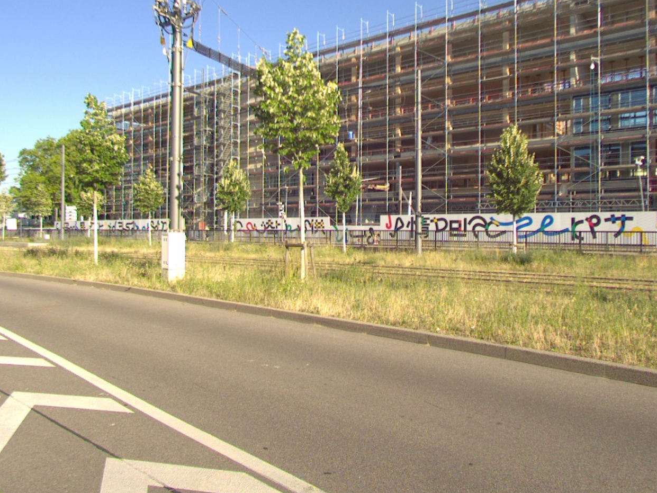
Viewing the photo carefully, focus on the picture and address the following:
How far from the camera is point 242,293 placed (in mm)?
10605

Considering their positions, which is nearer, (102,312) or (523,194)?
(102,312)

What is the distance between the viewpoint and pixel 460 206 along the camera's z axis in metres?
47.3

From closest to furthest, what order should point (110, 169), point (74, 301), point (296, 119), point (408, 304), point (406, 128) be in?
point (408, 304)
point (74, 301)
point (296, 119)
point (110, 169)
point (406, 128)

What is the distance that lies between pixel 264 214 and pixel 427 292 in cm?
5294

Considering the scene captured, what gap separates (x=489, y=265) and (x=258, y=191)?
42.1m

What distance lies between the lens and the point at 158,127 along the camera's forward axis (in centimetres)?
7403

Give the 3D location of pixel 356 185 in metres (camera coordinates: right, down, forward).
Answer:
(1.56, -3.43, 30.32)

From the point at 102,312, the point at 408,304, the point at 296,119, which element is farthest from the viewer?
the point at 296,119

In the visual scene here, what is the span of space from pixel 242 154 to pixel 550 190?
3743 cm

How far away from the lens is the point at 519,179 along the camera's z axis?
2384 centimetres

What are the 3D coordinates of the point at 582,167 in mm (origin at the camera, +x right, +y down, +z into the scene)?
(20588, -6229, 42919)

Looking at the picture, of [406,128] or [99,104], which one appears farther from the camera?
[406,128]

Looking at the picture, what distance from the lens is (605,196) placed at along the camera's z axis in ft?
128

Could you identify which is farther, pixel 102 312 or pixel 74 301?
pixel 74 301

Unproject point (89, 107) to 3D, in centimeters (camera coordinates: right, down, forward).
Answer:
(-876, -493, 1895)

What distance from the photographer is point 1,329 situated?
803cm

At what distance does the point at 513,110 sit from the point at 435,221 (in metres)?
13.1

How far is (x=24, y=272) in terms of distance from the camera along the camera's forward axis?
1716 centimetres

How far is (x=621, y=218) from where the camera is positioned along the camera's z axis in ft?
110

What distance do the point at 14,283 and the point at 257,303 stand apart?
31.5 feet

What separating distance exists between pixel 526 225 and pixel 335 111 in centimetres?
2847

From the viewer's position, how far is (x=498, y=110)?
45.5 metres
